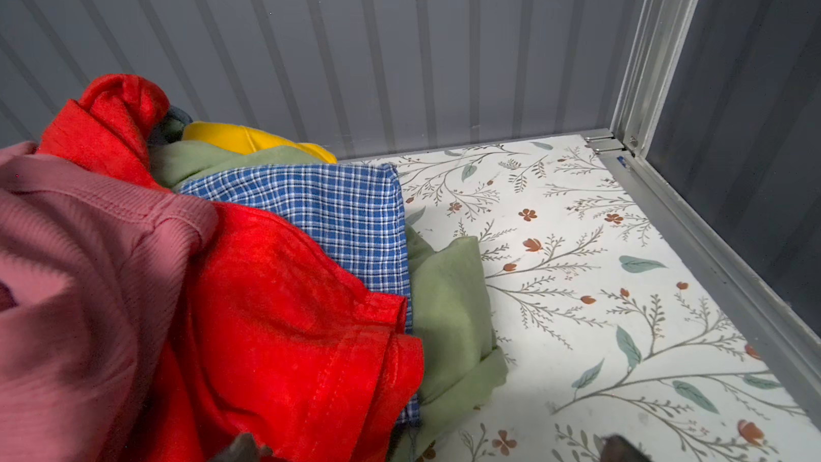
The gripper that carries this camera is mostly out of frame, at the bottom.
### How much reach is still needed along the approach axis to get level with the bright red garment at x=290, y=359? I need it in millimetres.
Approximately 36 millimetres.

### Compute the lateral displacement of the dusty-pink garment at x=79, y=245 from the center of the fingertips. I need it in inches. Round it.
It comes to 4 inches left.

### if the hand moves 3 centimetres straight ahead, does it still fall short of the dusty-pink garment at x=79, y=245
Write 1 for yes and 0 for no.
1

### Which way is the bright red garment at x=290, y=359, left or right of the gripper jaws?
That's left.

